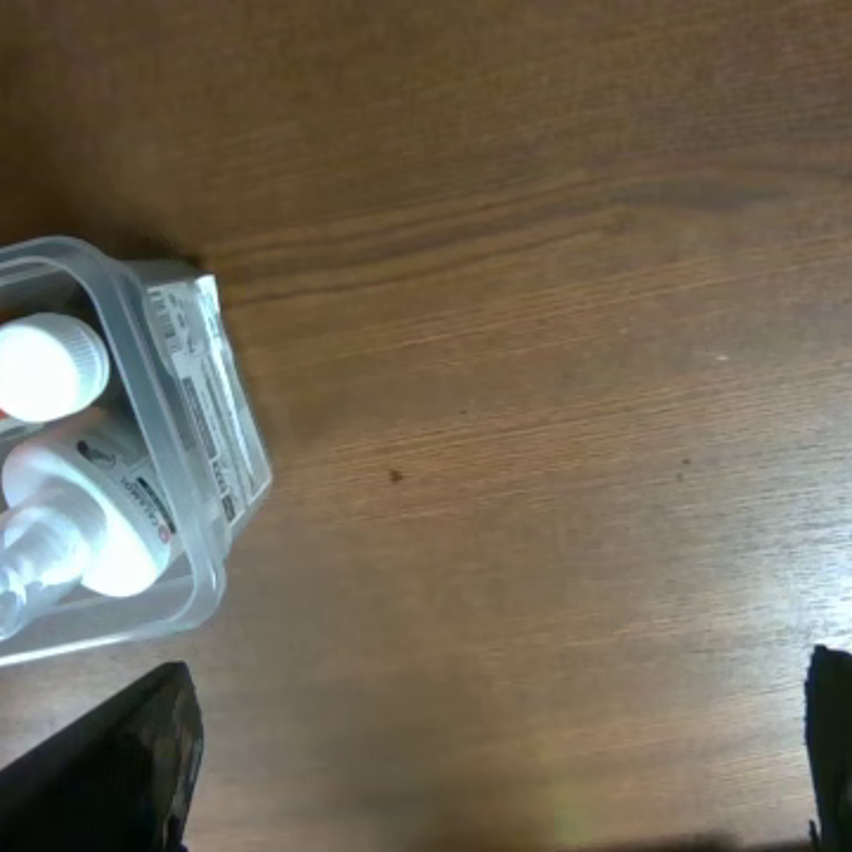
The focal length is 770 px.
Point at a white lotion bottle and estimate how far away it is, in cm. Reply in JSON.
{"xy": [86, 533], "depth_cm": 24.0}
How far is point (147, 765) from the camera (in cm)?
8.1
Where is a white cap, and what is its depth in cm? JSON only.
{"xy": [43, 358], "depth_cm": 21.9}
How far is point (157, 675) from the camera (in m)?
0.09
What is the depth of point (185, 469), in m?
0.25
